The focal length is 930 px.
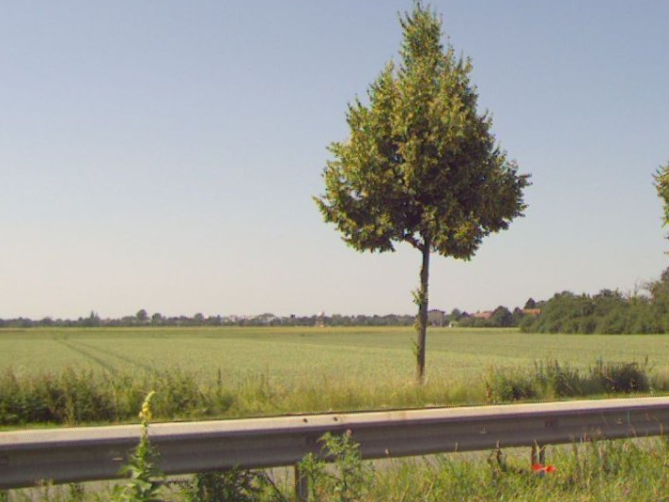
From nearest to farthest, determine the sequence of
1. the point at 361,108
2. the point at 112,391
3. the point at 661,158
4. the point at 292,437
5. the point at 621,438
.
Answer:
the point at 292,437 < the point at 621,438 < the point at 112,391 < the point at 361,108 < the point at 661,158

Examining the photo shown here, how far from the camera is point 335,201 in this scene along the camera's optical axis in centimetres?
2295

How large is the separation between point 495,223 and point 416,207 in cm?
304

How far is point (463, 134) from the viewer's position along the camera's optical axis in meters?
23.1

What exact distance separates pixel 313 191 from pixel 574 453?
1613 cm

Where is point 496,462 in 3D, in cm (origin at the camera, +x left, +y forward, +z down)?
(-136, 753, 168)

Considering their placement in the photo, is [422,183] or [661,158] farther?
[661,158]

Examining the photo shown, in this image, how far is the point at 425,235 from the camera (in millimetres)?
24124

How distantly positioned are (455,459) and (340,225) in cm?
1565

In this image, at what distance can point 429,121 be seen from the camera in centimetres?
2192

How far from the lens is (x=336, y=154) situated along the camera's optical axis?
23687 millimetres

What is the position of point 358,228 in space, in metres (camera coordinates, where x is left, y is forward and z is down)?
(-0.63, 22.52, -0.51)

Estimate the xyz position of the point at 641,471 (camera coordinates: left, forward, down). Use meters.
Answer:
(-2.36, 6.82, 1.62)

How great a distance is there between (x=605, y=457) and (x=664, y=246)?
24.0 m

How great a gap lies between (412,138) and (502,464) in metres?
15.3

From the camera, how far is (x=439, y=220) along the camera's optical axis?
874 inches

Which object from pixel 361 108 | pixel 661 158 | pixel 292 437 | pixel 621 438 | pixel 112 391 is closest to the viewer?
pixel 292 437

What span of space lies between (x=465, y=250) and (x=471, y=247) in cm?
18

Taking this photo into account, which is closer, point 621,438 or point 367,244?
point 621,438

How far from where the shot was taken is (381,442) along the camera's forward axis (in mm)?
6272

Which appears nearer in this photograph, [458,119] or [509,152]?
[458,119]

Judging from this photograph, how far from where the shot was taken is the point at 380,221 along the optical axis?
897 inches

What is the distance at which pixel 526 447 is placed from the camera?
704cm
